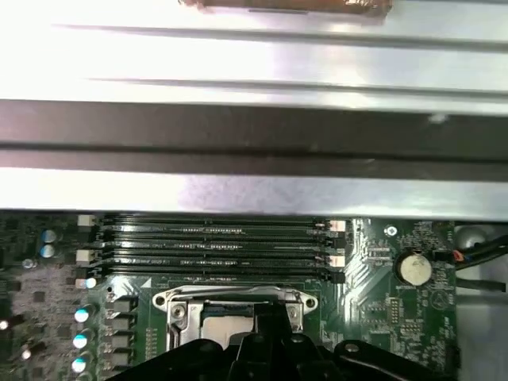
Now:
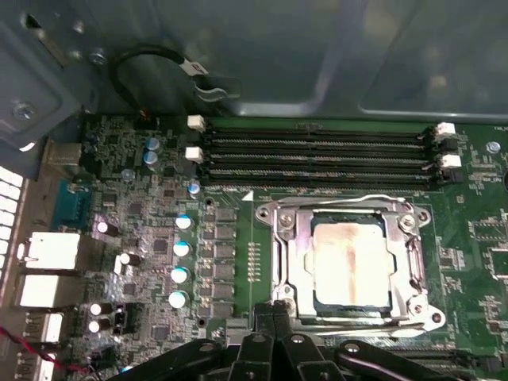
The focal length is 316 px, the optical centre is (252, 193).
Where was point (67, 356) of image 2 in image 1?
out of view
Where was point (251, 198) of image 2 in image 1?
[149, 285]
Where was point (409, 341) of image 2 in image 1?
out of view
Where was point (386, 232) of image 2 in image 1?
hidden
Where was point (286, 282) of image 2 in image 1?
hidden
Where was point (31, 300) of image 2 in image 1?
out of view
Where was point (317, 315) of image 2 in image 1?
out of view
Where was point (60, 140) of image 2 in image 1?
out of view
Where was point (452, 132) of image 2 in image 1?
[343, 229]
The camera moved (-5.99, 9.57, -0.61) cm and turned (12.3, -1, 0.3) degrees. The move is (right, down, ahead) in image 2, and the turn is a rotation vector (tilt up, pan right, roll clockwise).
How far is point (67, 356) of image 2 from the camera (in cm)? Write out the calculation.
Same point in image 1: out of view, so can't triangulate
Depth by eye ≈ 15.7 cm
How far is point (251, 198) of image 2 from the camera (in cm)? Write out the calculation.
Same point in image 1: (149, 285)
Lens distortion: small
Without the rotation = (149, 285) rotated by (-12.3, 1, -0.3) degrees = (147, 365)
Disparity in y = 365 - 198 = 167 px
Pixels from centre = 365 - 193 = 172 px
Depth = (focal length × move down - pixels from centre × move ahead) / disparity = (316 × 9.57 - 172 × (-0.61)) / 167 = (3024.12 - (-104.92)) / 167 = 3129.04 / 167 = 18.7 cm
